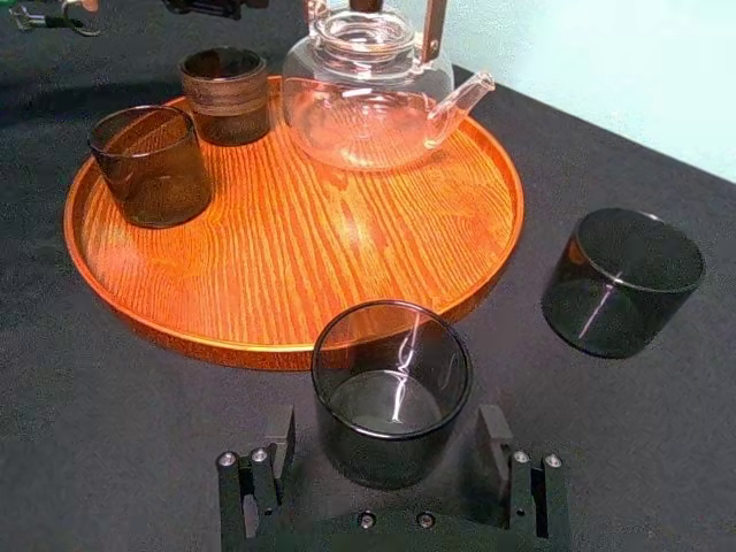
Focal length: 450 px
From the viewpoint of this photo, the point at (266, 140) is 40 cm away.
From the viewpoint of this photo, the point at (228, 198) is 34 cm away.
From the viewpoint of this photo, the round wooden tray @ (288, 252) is 30 cm away.
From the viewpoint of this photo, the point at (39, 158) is 38 cm away.
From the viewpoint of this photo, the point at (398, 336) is 22 cm away.
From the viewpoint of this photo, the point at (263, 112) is 39 cm away.
